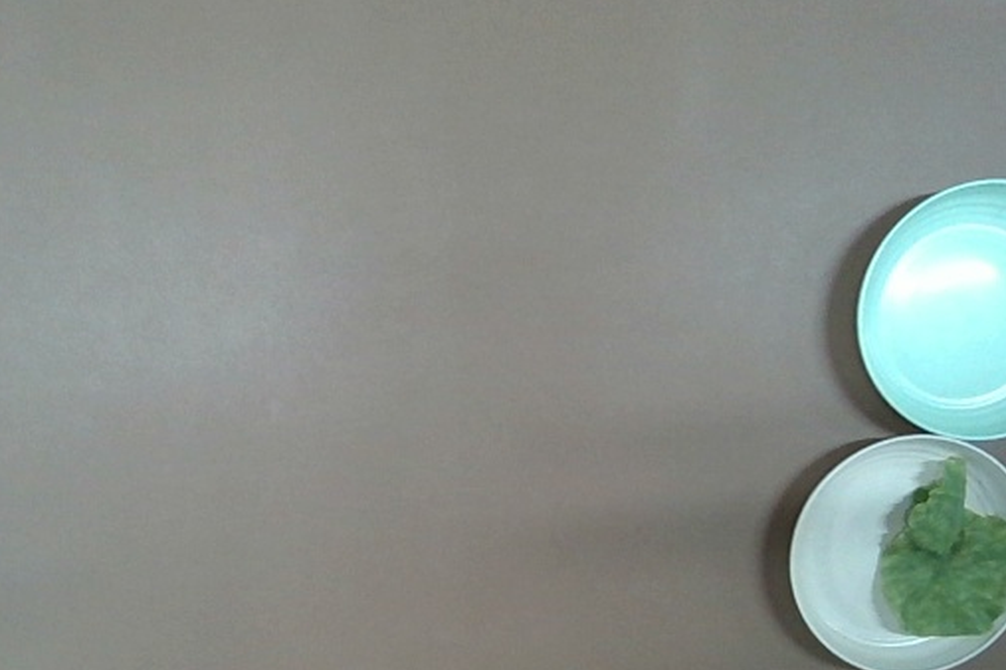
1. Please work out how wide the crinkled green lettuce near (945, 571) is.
It's about 4.4 inches across.
